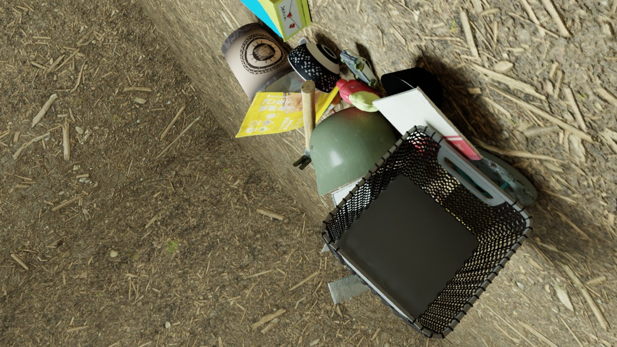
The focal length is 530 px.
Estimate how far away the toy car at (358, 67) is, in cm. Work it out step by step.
Edge pixels: (344, 49), (376, 87)
Real size ≈ 9.6 cm
Apparent size = √((376 − 344)² + (87 − 49)²) = 50 px
Distance from the camera = focal length × real size ÷ apparent size = 530 × 9.6 ÷ 50 = 101.8 cm
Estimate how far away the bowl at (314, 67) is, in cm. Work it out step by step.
Edge pixels: (290, 51), (336, 85)
Real size ≈ 12.1 cm
Apparent size = √((336 − 290)² + (85 − 51)²) = 57 px
Distance from the camera = focal length × real size ÷ apparent size = 530 × 12.1 ÷ 57 = 112.5 cm
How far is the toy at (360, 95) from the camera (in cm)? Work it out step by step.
Edge pixels: (336, 85), (378, 109)
Real size ≈ 9.9 cm
Apparent size = √((378 − 336)² + (109 − 85)²) = 48 px
Distance from the camera = focal length × real size ÷ apparent size = 530 × 9.9 ÷ 48 = 109.3 cm
